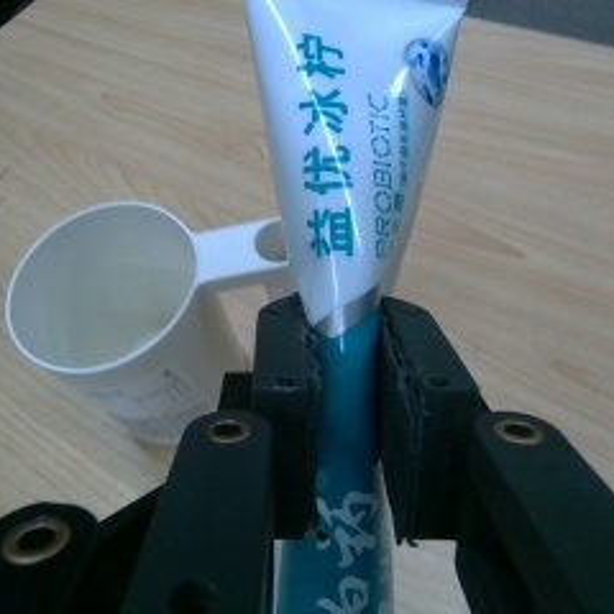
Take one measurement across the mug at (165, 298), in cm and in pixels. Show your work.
True span ~ 8.2 cm
Edge pixels: (59, 223), (226, 342)
Apparent span = sqrt((226 - 59)**2 + (342 - 223)**2) = 205 px
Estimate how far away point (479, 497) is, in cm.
7.1
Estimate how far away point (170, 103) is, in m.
0.407
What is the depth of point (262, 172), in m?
0.359
